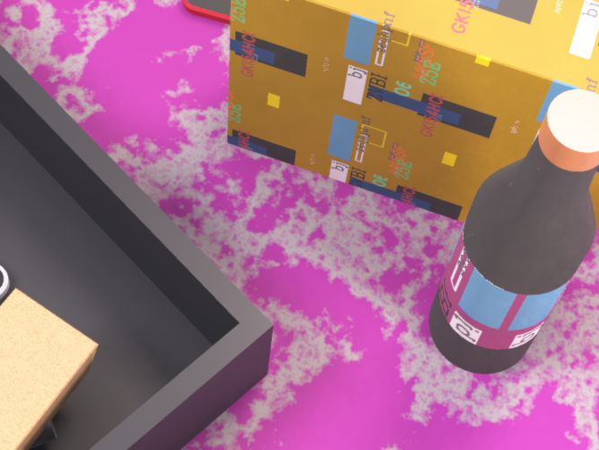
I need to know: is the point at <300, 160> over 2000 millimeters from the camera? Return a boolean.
false
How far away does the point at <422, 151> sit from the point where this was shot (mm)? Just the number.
730
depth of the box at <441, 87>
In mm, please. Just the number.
670
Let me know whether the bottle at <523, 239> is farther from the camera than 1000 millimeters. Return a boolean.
false
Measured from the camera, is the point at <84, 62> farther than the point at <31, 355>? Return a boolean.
true
